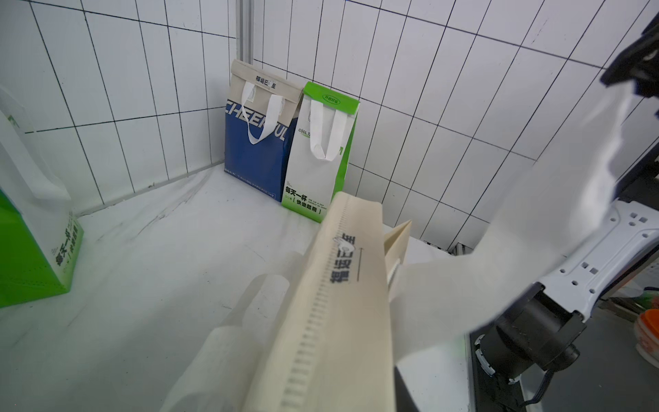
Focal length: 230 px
the depth at pixel (242, 190), in mm? -> The camera depth at pixel (242, 190) is 578 millimetres.
How far off is pixel (526, 324) from whoever took this picture, in mm? -> Pixel (526, 324) appears at a camera distance of 309 millimetres.
which one closer to camera, pixel (581, 276) or pixel (126, 262)? -> Pixel (581, 276) and pixel (126, 262) differ in depth, and the closer of them is pixel (581, 276).
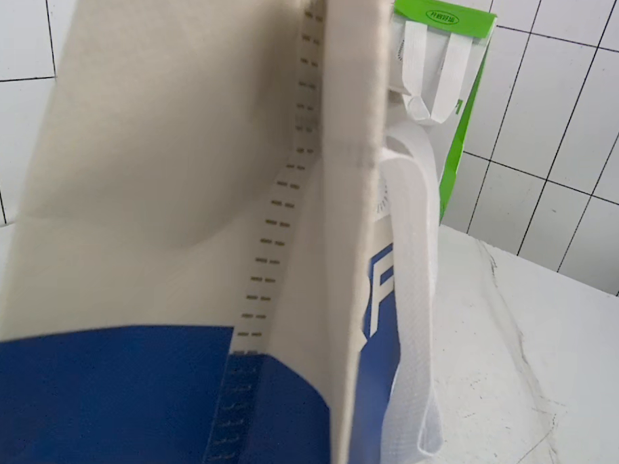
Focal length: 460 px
the depth at pixel (542, 110), in mm? -> The camera depth at pixel (542, 110) is 604 millimetres.
How far off is pixel (533, 62) from whoever took this picture, in mm? -> Pixel (533, 62) appears at a camera distance of 593 millimetres.
which one closer to camera, pixel (510, 387) or pixel (514, 30)? -> Pixel (510, 387) and pixel (514, 30) differ in depth, and the closer of them is pixel (510, 387).
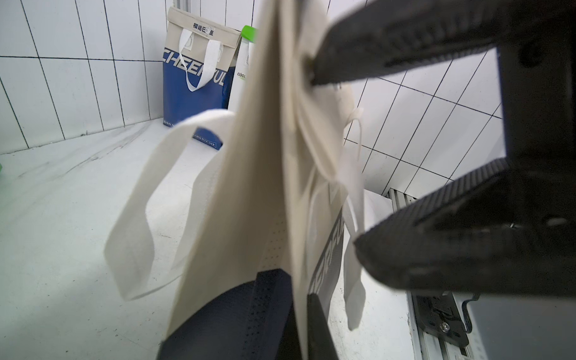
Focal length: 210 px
the depth at pixel (189, 66), in mm? -> The camera depth at pixel (189, 66) is 519 millimetres.
How far off is pixel (302, 293) from whoever took this picture, in mm? -> Pixel (302, 293) appears at a camera distance of 80 millimetres.
which one closer to camera, pixel (513, 97) or pixel (99, 312)? -> Pixel (513, 97) and pixel (99, 312) differ in depth, and the closer of them is pixel (513, 97).
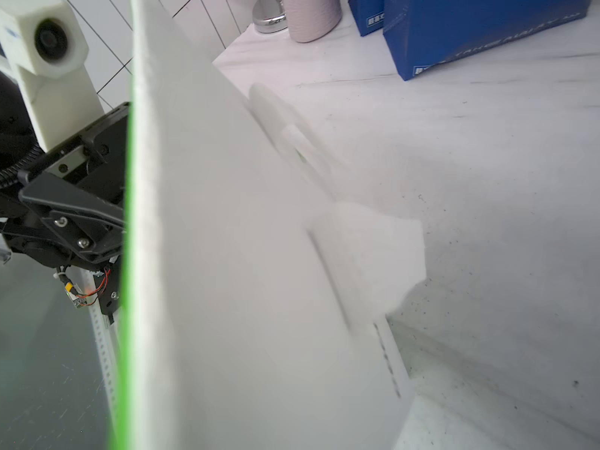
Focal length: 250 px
the depth at pixel (59, 159), in mm? -> The camera depth at pixel (59, 159) is 153 millimetres.
How far off is pixel (527, 414) from whoever took this picture, in mm? -> Pixel (527, 414) appears at a camera distance of 215 millimetres.
which one closer to camera, pixel (427, 389) or pixel (95, 25)? -> Pixel (427, 389) and pixel (95, 25) differ in depth, and the closer of them is pixel (427, 389).
